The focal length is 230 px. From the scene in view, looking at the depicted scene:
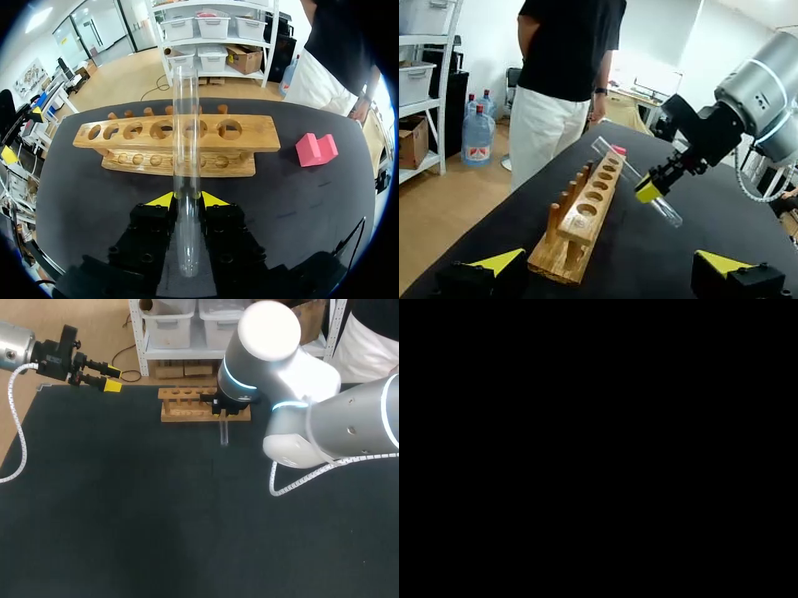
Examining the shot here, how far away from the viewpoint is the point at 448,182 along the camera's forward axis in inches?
55.73

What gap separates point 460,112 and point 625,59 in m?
2.041

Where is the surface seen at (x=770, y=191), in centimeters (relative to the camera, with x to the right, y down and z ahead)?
(206.1, 46.1, 216.7)

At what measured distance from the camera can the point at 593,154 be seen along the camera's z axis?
626 millimetres

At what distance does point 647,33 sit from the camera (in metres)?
2.613

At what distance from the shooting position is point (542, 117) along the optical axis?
0.851 meters

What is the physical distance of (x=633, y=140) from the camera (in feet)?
2.793

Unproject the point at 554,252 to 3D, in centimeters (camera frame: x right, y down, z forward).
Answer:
(-5.7, 12.8, 26.4)

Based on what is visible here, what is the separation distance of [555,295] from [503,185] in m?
1.561

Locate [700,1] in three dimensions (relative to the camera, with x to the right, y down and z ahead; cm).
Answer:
(124.8, -191.6, 227.0)

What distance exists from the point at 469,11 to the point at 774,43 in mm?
2227

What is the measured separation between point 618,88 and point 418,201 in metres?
2.226

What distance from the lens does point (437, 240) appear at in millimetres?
964

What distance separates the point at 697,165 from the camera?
11.91 inches

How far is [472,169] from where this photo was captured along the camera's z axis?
1.654 metres

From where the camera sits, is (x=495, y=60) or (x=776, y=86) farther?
(x=495, y=60)

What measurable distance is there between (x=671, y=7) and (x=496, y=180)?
9.070 feet

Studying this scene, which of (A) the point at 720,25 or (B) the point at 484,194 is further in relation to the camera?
(A) the point at 720,25

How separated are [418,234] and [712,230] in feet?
4.582

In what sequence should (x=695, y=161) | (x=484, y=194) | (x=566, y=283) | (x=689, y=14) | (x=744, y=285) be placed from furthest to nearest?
(x=689, y=14) > (x=484, y=194) > (x=695, y=161) > (x=566, y=283) > (x=744, y=285)

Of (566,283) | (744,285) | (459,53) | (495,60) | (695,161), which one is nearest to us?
(744,285)

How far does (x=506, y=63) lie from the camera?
7.923 feet

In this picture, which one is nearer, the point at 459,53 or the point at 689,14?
the point at 459,53
